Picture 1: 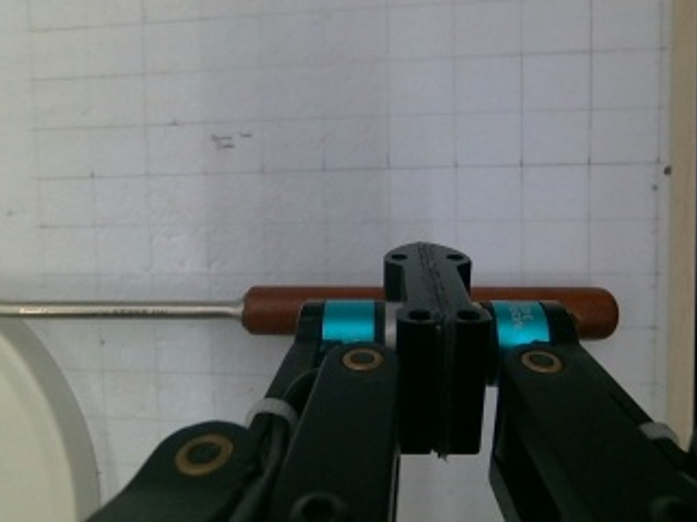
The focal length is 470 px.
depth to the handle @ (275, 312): 15.9 cm.
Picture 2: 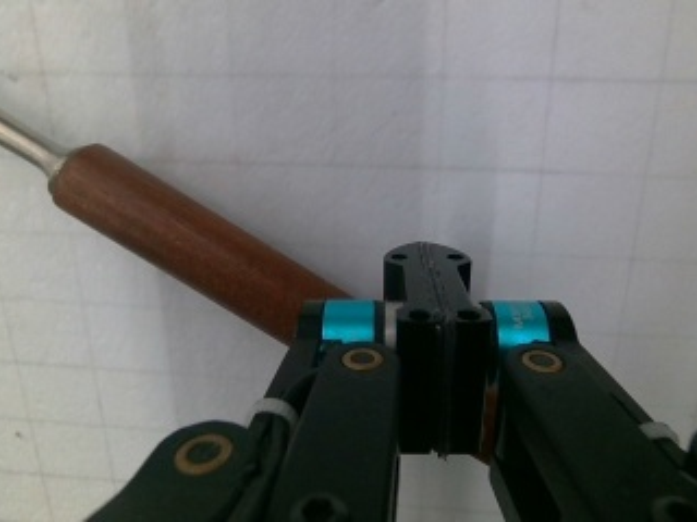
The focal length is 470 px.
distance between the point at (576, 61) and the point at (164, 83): 9.3 cm.
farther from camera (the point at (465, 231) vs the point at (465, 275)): The point at (465, 231).
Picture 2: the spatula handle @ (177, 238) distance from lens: 10.8 cm.
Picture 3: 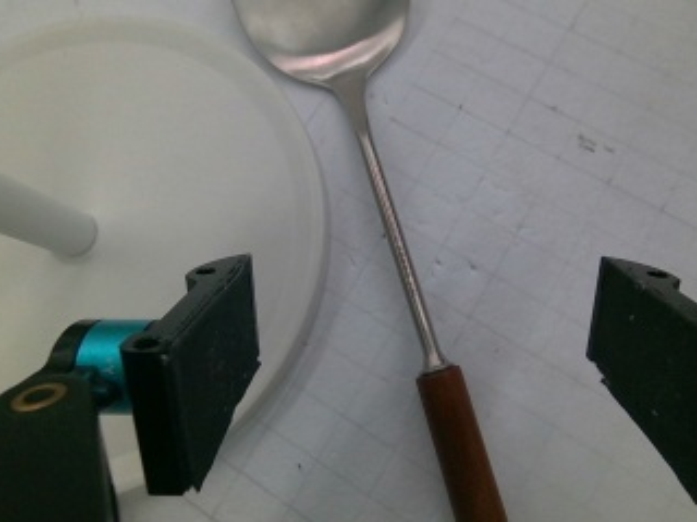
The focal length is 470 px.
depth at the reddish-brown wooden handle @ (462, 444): 16.1 cm.
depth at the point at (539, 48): 20.5 cm.
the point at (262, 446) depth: 18.7 cm.
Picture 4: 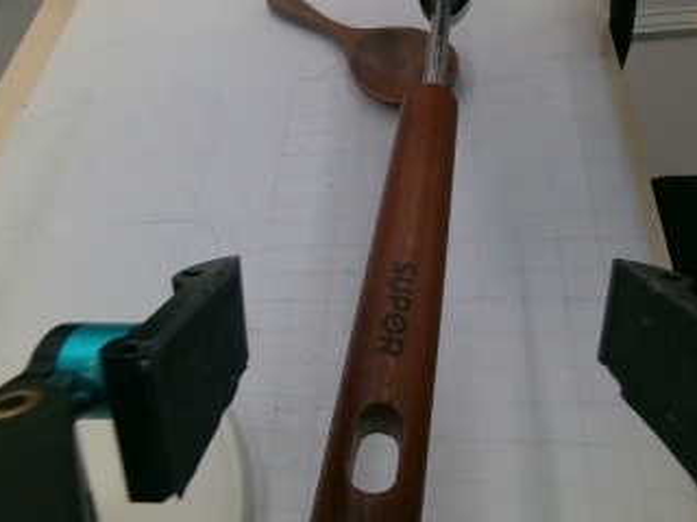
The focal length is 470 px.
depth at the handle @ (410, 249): 11.5 cm.
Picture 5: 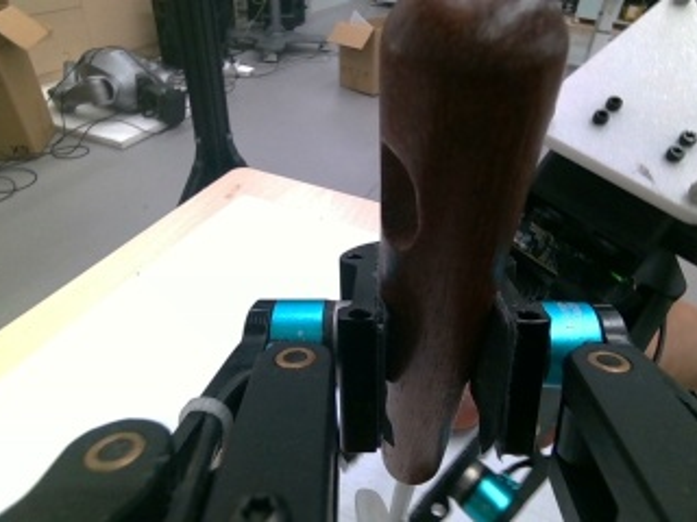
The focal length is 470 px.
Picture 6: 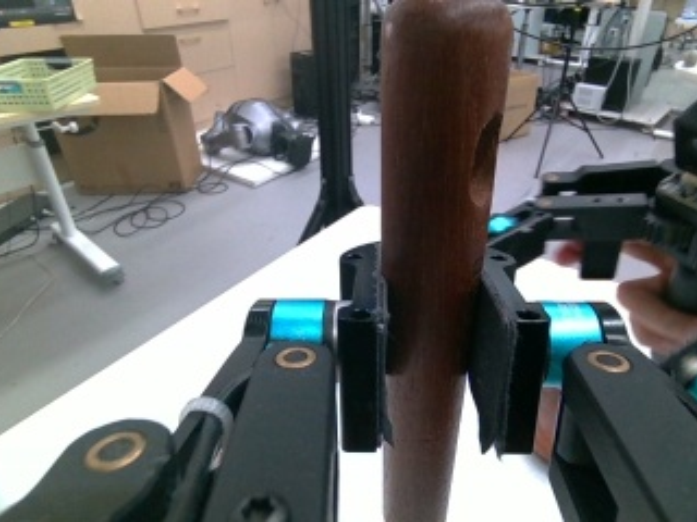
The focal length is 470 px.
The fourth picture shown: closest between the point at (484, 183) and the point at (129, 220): The point at (484, 183).
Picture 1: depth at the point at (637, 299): 16.2 cm.
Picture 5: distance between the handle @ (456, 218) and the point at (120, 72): 259.3 cm.
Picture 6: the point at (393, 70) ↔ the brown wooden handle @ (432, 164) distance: 1.6 cm.
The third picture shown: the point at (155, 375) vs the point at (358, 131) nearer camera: The point at (155, 375).
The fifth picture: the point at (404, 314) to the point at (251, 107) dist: 271.8 cm.
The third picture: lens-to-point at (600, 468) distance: 16.9 cm.
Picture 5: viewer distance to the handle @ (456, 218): 6.7 cm.
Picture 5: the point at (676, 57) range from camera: 13.0 cm.
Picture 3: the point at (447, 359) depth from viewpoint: 18.2 cm.
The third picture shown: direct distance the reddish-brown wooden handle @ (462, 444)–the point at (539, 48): 17.1 cm.
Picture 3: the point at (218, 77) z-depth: 21.0 cm.
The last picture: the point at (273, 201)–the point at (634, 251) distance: 207.8 cm.
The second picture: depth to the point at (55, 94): 11.7 cm.
